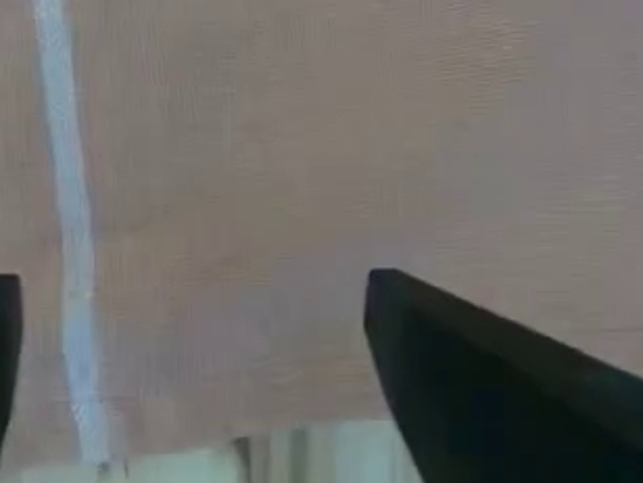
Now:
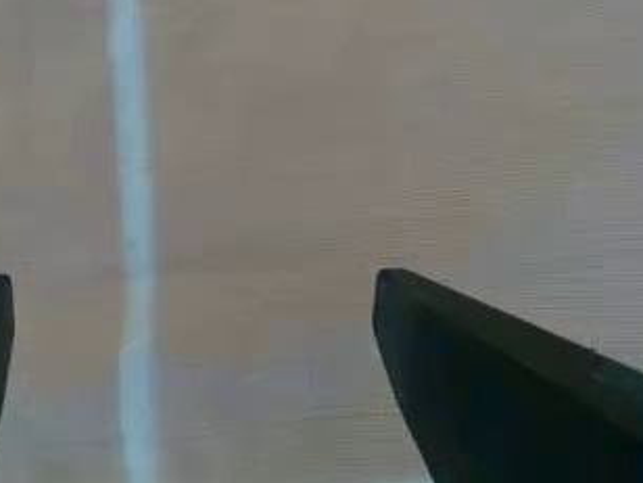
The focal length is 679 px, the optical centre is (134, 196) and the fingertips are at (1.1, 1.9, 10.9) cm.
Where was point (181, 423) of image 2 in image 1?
[130, 382]
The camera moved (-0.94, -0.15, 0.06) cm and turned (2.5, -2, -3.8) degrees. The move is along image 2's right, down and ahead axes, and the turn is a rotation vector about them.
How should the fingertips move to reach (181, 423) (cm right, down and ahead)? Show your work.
In image 1: (130, 382)
Lens distortion: small
With the camera's turn undone = (130, 382) rotated by (-2.5, 2, 3.8) degrees = (140, 414)
Shift in x = 140 - 181 = -41 px
Pixels from centre = 140 - 134 = 6 px
Depth = (focal length × move right - pixels from centre × move ahead) / shift = (679 × (-0.94) - 6 × 0.06) / (-41) = (-638.26 - 0.36) / (-41) = -638.62 / (-41) = 15.6 cm
Right of the camera = (x - centre x) × depth / focal length = (181 - 134) × 15.6 / 679 = 1.1 cm
Down from the camera = (y - centre y) × depth / focal length = (423 - 196) × 15.6 / 679 = 5.2 cm
Offset = (right, down, depth) - fingertips = (1.1, 5.2, 15.6) - (1.1, 1.9, 10.9) = (0.0, 3.3, 4.7) cm
Is that point where the fingertips would close? no
